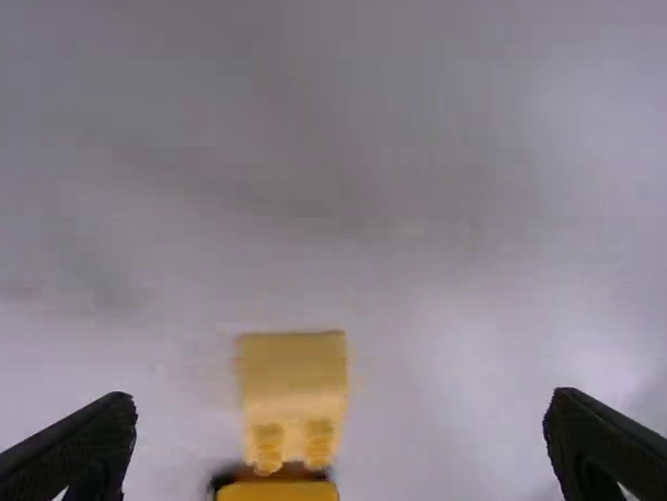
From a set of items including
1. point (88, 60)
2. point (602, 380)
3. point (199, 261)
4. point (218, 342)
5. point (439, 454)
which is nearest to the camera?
point (88, 60)

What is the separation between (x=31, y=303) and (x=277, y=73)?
3.63 inches

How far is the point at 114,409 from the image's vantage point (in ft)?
0.288

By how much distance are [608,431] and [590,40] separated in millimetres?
75

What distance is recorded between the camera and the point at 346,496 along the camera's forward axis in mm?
259

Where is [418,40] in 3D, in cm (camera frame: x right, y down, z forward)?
(1.6, -4.0, 8.2)

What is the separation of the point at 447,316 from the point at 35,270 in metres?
0.121

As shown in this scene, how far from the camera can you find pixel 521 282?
137mm

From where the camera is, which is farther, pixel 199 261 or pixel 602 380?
pixel 602 380

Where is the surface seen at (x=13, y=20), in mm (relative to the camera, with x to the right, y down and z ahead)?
(-53, -38, 72)

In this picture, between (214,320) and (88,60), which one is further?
(214,320)

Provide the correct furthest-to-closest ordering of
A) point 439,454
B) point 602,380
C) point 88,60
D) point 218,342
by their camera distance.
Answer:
point 439,454 > point 602,380 > point 218,342 > point 88,60

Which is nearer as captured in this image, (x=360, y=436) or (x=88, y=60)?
(x=88, y=60)

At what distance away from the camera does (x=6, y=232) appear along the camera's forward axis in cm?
10.0

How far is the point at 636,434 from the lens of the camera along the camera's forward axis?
68 millimetres

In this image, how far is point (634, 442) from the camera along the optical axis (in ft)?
0.218

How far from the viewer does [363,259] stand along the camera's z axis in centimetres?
12.1

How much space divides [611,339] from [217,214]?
16.1cm

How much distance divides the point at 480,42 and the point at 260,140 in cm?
4.8

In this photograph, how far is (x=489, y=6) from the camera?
79mm

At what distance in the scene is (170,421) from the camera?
170mm

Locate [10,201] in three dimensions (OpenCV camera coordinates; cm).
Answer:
(-7.1, -1.1, 9.5)

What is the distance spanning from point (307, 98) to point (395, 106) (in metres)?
0.019
